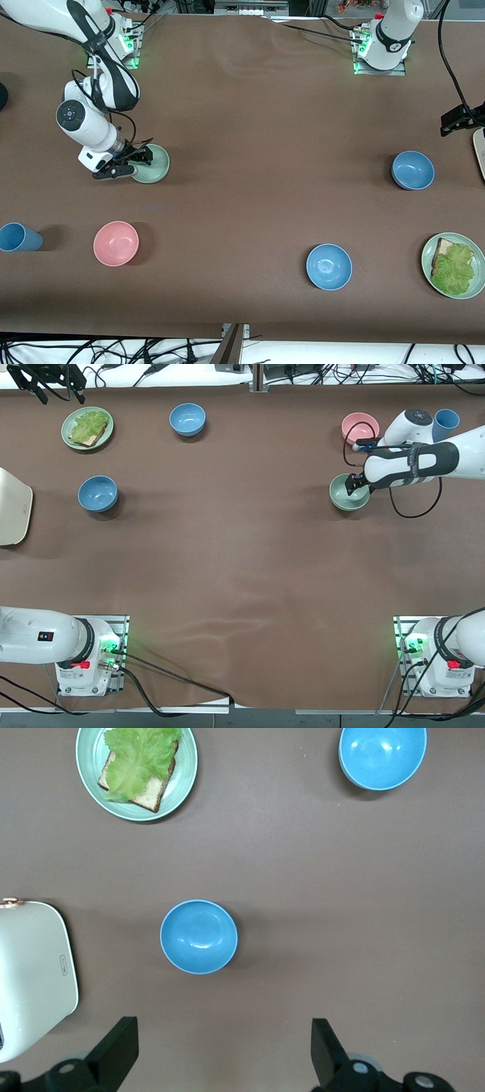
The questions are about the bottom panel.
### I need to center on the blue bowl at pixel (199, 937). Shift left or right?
left

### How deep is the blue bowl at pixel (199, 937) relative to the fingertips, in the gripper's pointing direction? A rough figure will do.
40 cm

